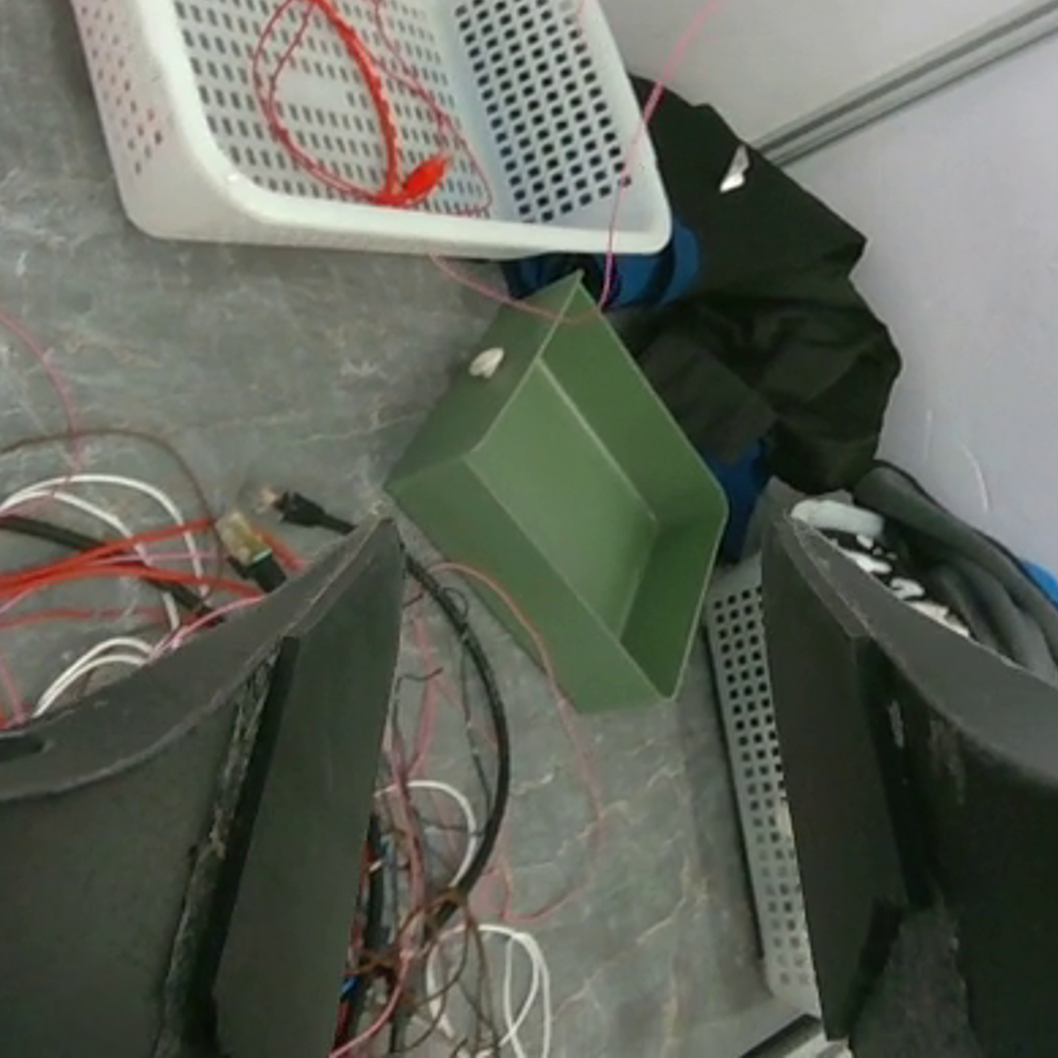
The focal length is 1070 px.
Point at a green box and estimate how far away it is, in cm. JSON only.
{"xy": [550, 474], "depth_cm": 67.5}
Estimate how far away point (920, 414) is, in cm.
92.0
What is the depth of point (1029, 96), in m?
0.909
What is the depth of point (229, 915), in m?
0.077
